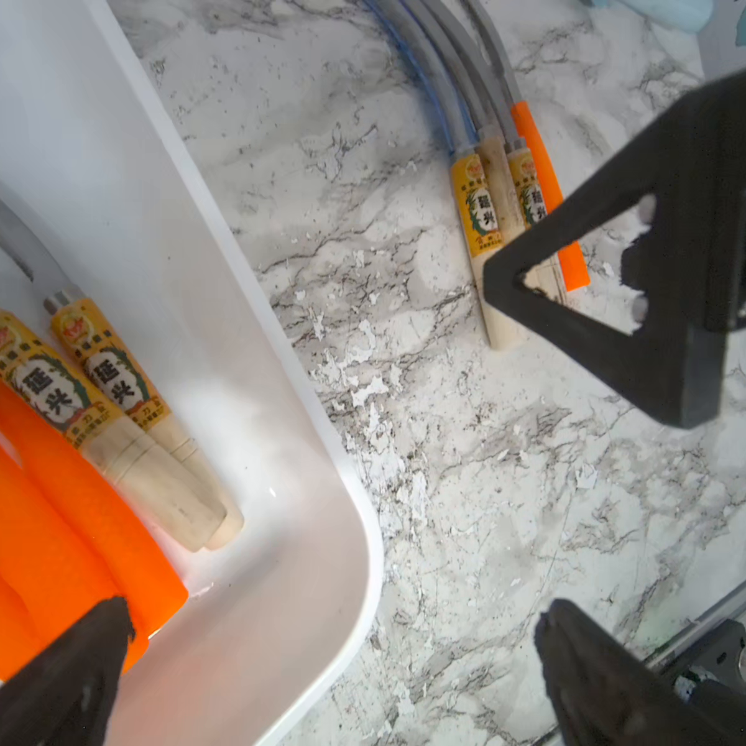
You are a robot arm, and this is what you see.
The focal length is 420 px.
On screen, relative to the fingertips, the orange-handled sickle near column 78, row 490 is higher.
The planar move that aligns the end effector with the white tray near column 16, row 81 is 15.1 cm left and 11.7 cm up.
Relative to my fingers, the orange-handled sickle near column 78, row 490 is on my left.
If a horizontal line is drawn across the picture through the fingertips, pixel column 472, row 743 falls below it.
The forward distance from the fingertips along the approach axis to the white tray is 18.2 cm.
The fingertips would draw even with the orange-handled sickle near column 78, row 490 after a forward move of 8.2 cm.
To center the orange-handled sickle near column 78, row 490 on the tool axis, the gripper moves 10.9 cm left and 3.7 cm down.
